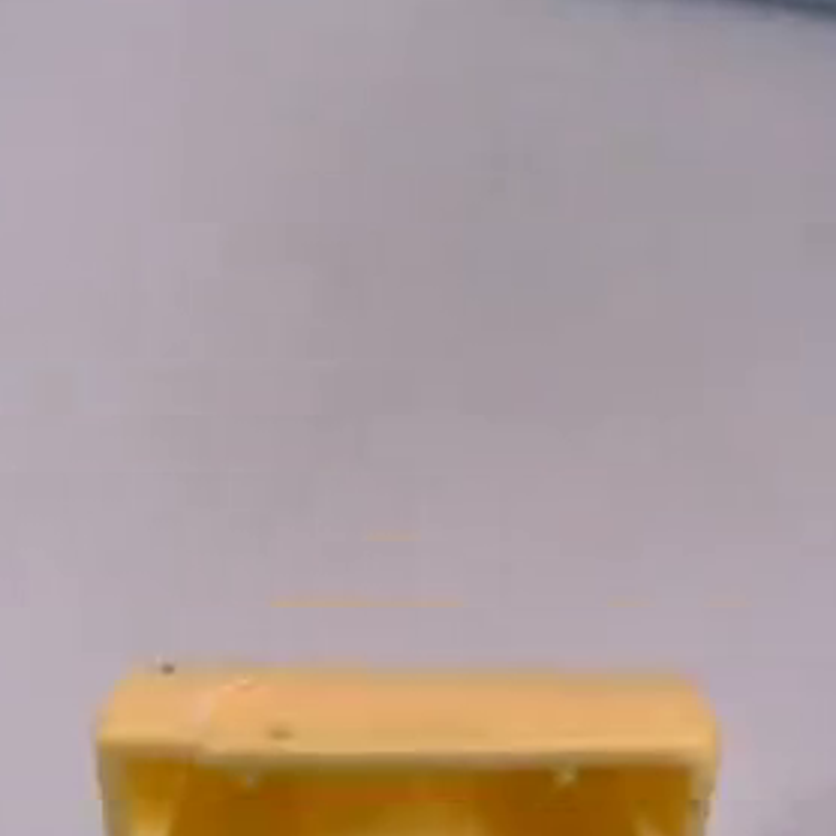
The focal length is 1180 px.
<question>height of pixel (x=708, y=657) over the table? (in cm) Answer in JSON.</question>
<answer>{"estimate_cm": 0.0}</answer>
